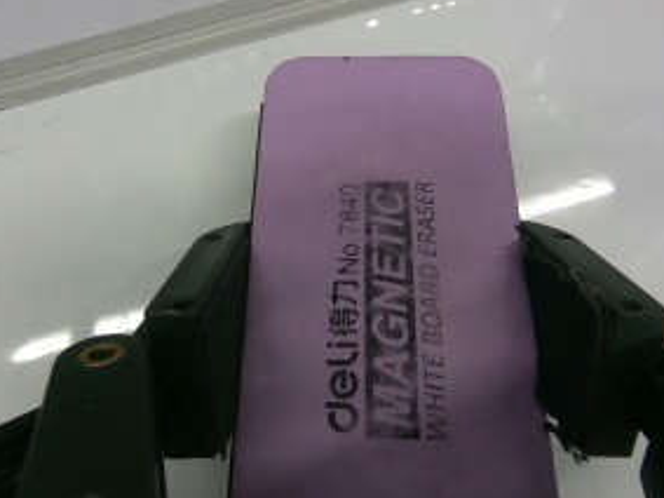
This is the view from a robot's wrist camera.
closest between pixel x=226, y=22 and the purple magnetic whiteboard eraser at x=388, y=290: The purple magnetic whiteboard eraser at x=388, y=290.
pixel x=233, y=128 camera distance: 139mm.
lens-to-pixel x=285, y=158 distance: 94mm.
